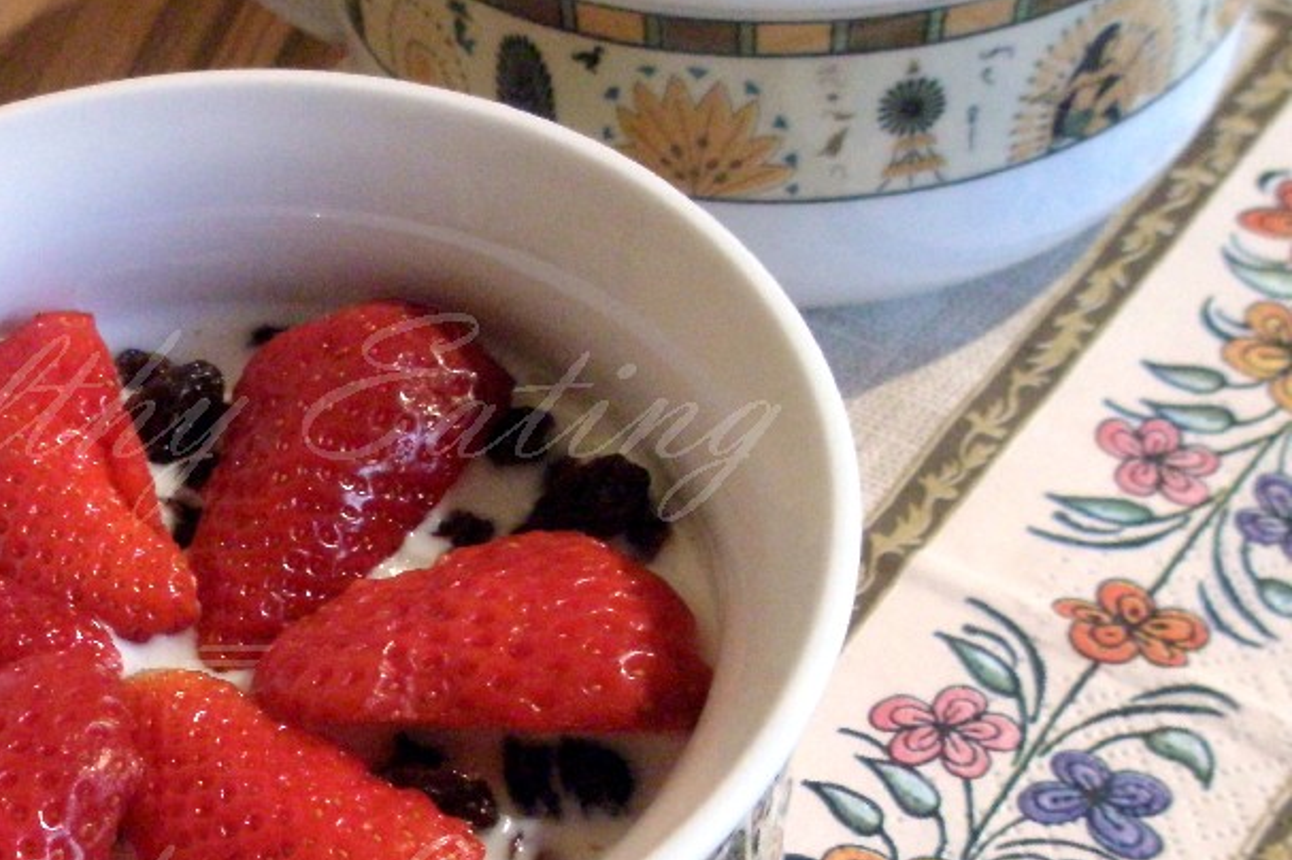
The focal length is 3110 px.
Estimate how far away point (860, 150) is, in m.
0.331
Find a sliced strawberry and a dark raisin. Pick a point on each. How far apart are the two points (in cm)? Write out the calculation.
Sliced strawberry: pixel (494, 646), depth: about 27.8 cm
Dark raisin: pixel (599, 501), depth: about 29.8 cm
Gap across the image: about 1.8 cm
Depth gap = 29.8 - 27.8 = 2.0 cm
Straight-line distance = sqrt(gap across the image^2 + depth gap^2) = sqrt(1.8^2 + 2.0^2) = 2.7 cm
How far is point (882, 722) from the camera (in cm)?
32.4
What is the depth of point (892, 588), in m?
0.336
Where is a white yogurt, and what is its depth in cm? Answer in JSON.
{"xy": [418, 550], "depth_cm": 30.7}
